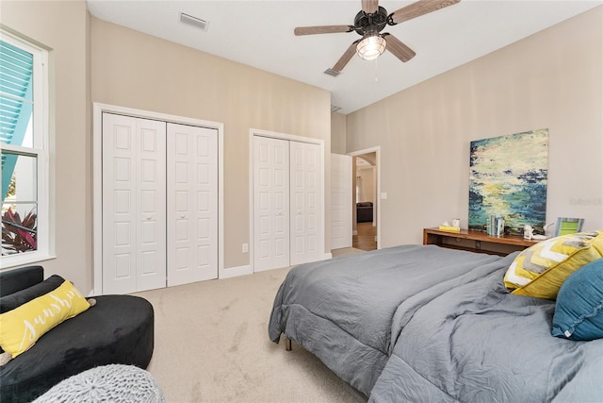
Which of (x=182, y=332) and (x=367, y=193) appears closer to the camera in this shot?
(x=182, y=332)

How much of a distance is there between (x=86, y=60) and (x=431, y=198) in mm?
4690

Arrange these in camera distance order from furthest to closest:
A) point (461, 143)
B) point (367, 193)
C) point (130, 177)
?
point (367, 193), point (461, 143), point (130, 177)

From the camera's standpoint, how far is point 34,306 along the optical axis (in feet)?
4.51

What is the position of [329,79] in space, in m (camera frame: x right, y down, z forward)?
(0.46, -2.00, 4.16)

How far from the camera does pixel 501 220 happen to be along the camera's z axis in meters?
3.08

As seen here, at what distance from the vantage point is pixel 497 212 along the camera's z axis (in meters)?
3.22

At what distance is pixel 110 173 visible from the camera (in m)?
2.86

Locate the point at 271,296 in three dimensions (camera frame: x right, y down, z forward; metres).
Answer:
(-0.34, 1.10, 2.91)

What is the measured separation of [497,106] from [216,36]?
366 cm

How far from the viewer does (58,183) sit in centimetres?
228

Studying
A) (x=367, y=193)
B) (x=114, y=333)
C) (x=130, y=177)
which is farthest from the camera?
(x=367, y=193)

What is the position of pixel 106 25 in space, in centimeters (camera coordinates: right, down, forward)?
(-217, -196, 282)

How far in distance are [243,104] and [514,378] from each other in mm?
3858

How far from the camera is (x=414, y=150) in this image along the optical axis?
14.0 feet

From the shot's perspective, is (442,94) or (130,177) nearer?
(130,177)

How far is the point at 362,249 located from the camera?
5.44 metres

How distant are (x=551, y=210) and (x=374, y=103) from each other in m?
3.24

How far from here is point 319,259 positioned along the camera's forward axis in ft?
14.9

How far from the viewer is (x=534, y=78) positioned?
2.95 meters

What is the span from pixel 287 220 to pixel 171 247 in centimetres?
173

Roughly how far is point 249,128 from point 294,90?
1.10 metres

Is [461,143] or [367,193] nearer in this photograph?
[461,143]
